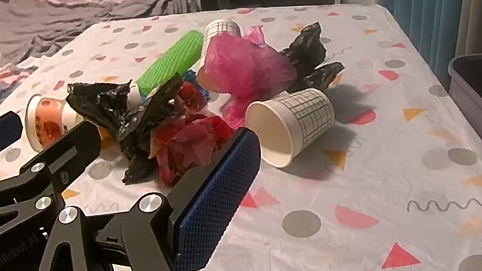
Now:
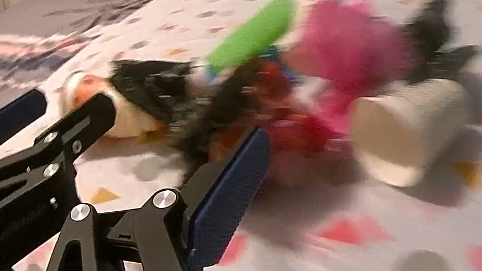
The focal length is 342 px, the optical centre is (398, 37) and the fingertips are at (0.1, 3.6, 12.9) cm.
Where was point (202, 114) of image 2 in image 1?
[139, 117]
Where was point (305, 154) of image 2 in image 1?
[213, 145]
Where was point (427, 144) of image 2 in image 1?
[300, 137]
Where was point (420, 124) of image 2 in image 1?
[295, 123]
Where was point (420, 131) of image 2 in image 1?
[294, 128]
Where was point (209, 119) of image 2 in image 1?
[146, 120]
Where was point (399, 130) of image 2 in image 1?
[280, 128]
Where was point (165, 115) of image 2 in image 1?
[111, 124]
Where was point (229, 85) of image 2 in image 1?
[157, 98]
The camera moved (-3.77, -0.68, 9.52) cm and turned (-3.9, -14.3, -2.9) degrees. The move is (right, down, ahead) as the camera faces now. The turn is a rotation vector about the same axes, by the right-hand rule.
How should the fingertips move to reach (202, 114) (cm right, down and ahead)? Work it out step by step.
Same point in image 1: (139, 117)
Lens distortion: too large to triangulate
Estimated depth ≈ 18.7 cm
Right of the camera ≈ -12.5 cm
Down from the camera ≈ 4.8 cm
From the fingertips = (right, down, depth) - fingertips = (-12.5, 4.8, 18.7) - (0.1, 3.6, 12.9) = (-12.6, 1.2, 5.8) cm
Between the fingers? no
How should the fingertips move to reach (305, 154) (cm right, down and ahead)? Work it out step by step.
Same point in image 1: (213, 145)
Lens distortion: too large to triangulate
Estimated depth ≈ 22.9 cm
Right of the camera ≈ -6.7 cm
Down from the camera ≈ 8.3 cm
From the fingertips = (right, down, depth) - fingertips = (-6.7, 8.3, 22.9) - (0.1, 3.6, 12.9) = (-6.8, 4.7, 10.0) cm
Between the fingers? no
